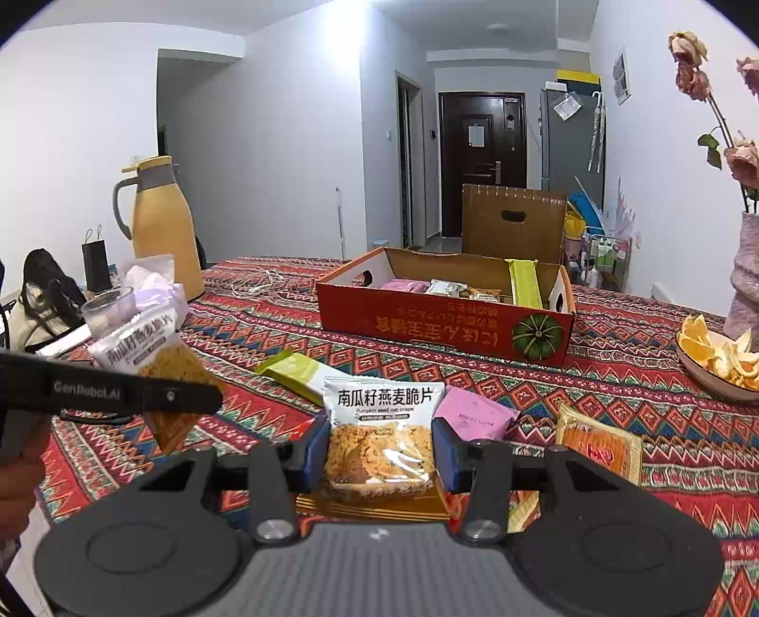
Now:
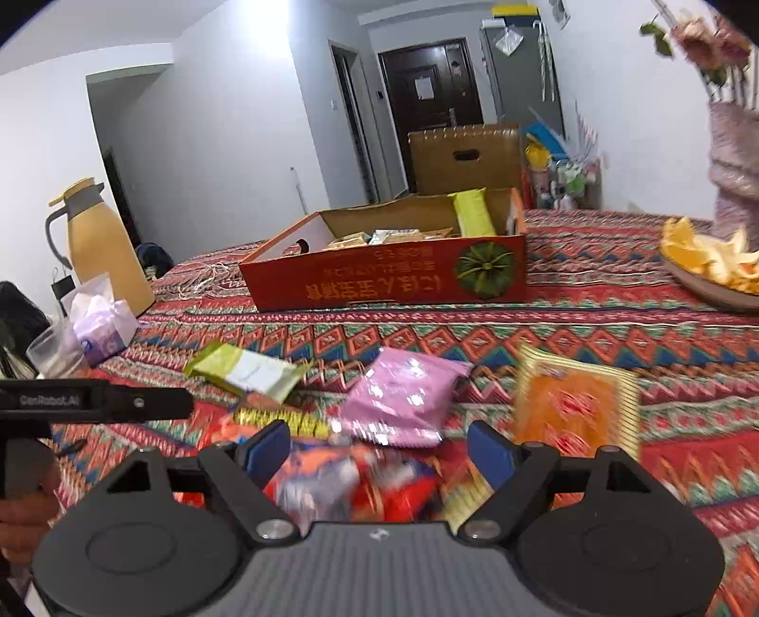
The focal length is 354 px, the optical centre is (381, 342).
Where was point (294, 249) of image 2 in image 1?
[360, 278]
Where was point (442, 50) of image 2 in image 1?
[500, 102]
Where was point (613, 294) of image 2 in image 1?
[632, 373]
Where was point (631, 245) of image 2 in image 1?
[652, 332]
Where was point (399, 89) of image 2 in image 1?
[452, 132]
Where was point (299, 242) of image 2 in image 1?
[365, 273]
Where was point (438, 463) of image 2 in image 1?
hidden
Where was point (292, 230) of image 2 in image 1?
[360, 261]
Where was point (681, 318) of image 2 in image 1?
[683, 400]
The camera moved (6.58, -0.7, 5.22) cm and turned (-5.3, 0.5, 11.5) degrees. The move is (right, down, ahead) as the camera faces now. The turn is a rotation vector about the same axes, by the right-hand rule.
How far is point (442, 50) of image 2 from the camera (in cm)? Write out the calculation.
Match in image 1: (500, 102)
Lens distortion: too large to triangulate
Depth: about 331.1 cm
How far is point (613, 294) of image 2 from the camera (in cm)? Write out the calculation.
Match in image 1: (632, 373)
Lens distortion: too large to triangulate
Depth: about 29.9 cm
